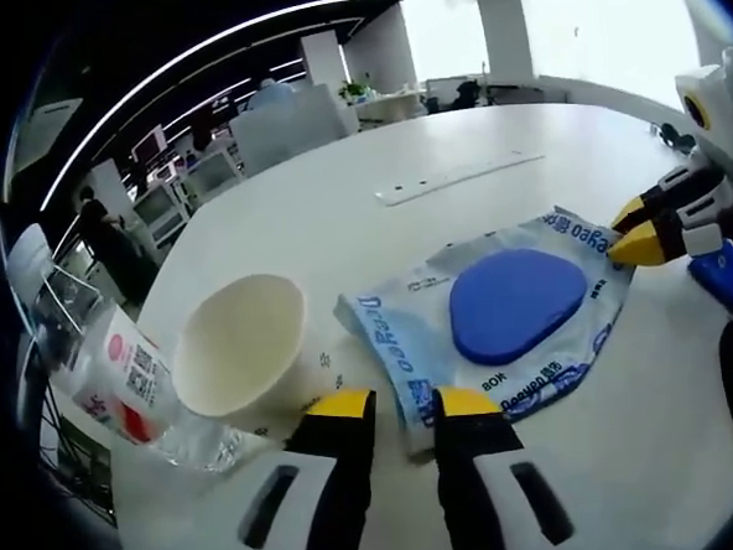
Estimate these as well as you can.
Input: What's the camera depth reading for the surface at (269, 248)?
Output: 31.8 cm
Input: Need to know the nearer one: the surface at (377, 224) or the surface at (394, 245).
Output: the surface at (394, 245)
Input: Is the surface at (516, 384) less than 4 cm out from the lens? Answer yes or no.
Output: no
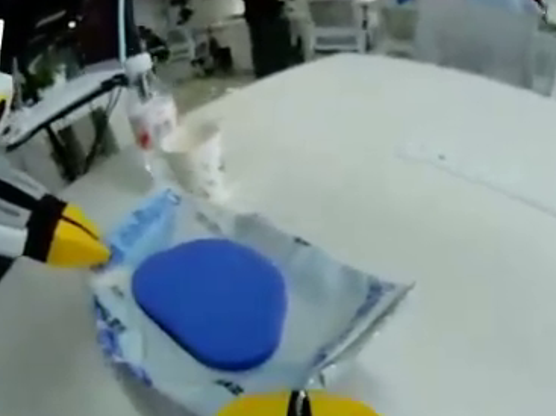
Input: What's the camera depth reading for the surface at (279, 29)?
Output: 314.4 cm
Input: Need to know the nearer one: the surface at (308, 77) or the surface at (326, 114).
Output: the surface at (326, 114)
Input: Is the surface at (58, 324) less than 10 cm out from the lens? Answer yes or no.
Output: no
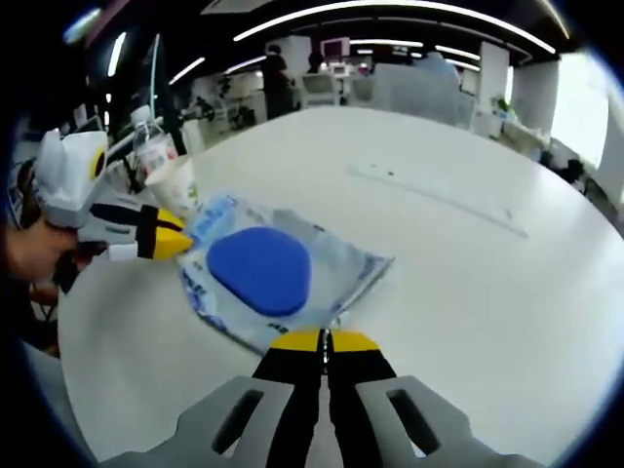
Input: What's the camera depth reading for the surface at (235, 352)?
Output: 12.5 cm
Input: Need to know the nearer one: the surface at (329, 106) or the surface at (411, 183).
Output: the surface at (411, 183)
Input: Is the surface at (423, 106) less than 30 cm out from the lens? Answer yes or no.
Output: no
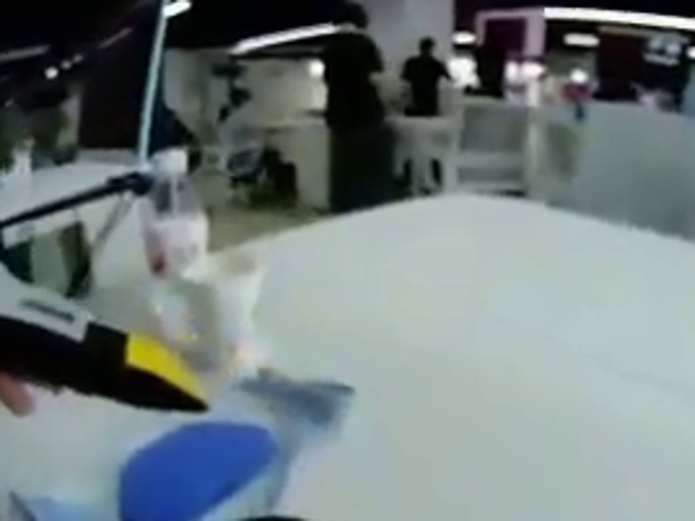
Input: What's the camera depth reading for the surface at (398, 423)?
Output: 36.1 cm
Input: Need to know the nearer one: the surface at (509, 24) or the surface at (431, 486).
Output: the surface at (431, 486)
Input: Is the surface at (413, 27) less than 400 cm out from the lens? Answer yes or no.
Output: no
